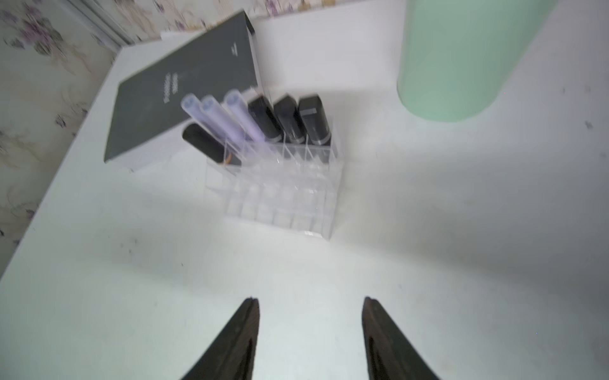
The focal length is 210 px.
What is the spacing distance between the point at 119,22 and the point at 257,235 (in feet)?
2.128

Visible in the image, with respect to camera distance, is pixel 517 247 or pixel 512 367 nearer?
pixel 512 367

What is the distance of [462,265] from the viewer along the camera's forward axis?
0.192 metres

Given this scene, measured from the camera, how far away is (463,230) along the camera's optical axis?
0.656ft

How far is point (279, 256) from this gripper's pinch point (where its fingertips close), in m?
0.153

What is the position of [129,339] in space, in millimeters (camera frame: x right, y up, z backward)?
(-222, -177, -268)

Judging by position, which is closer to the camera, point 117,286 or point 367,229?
point 367,229

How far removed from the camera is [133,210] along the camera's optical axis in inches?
13.28

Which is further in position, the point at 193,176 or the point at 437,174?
the point at 193,176

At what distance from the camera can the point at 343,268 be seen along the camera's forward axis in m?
0.220

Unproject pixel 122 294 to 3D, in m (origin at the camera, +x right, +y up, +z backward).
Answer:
(-0.253, -0.136, -0.293)

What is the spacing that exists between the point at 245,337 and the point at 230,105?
0.543 ft

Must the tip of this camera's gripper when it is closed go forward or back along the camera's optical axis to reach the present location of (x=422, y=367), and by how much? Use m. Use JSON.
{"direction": "back", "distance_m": 0.035}

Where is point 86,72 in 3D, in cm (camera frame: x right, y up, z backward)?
(-52.0, 25.6, -50.2)

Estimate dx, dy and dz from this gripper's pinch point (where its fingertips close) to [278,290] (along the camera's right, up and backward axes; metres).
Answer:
(-0.031, -0.053, -0.137)

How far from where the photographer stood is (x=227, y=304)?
244 millimetres

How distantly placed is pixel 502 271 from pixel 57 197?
685 millimetres

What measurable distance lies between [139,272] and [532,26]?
0.466 metres

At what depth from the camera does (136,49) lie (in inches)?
19.82

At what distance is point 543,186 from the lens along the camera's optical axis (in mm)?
192

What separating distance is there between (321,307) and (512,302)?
0.526 ft

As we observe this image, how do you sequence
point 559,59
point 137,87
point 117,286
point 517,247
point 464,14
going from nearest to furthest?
point 464,14 < point 517,247 < point 559,59 < point 117,286 < point 137,87

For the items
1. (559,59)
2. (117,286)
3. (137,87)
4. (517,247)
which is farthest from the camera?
(137,87)

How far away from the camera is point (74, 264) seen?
33.8 cm

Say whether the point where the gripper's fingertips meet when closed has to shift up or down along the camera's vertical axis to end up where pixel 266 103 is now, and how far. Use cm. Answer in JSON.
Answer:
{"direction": "up", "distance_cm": 11.8}

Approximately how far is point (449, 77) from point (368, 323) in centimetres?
20.4

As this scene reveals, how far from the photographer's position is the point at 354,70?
0.295 m
